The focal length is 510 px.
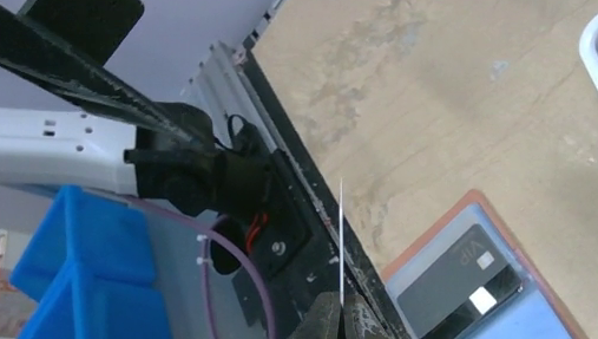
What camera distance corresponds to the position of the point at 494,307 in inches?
12.42

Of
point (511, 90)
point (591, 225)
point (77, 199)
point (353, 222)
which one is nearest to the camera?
point (591, 225)

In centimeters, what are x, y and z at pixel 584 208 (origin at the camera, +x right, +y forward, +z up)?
(17.8, 30.3, -2.4)

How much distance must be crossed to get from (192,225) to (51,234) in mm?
236

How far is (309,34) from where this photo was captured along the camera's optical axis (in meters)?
0.600

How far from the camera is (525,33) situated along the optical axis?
378mm

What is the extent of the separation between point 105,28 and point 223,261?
0.357 m

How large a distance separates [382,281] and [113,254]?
15.37 inches

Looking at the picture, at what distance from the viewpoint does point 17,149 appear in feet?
1.445

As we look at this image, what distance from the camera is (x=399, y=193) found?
0.423 metres

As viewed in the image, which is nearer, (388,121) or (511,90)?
(511,90)

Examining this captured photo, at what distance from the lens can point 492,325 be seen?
1.023 feet

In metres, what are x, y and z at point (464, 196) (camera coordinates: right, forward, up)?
(0.122, 0.369, -0.020)

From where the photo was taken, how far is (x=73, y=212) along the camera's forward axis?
2.180ft

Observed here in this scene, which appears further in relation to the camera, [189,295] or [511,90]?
[189,295]

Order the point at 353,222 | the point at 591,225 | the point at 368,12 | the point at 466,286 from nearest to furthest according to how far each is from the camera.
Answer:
the point at 591,225
the point at 466,286
the point at 353,222
the point at 368,12

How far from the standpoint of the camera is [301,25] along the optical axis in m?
0.618

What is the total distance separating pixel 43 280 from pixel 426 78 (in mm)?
632

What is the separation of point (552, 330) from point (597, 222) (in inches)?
2.81

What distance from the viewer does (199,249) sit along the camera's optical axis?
61.0 centimetres

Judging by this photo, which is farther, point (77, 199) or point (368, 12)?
point (77, 199)

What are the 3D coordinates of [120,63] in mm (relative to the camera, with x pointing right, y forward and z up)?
(-242, 744, 144)

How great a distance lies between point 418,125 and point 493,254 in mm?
142
